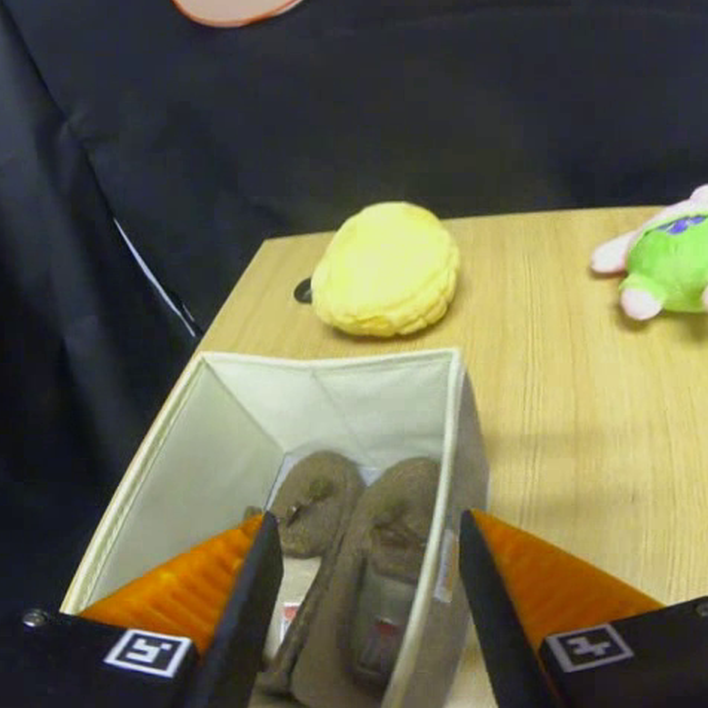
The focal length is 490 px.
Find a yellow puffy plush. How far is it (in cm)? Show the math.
Location: (387, 268)
Opposite edges: (316, 269), (458, 269)
Size in pixels = 458 - 316 = 142 px
True size ≈ 14.7 cm
Depth = focal length · true size / size in pixels = 490 · 14.7 / 142 = 50.7 cm
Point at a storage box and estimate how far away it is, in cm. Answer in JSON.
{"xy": [380, 409], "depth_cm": 31.5}
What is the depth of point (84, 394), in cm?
77.4
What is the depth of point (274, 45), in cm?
57.9
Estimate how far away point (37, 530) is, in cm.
60.8
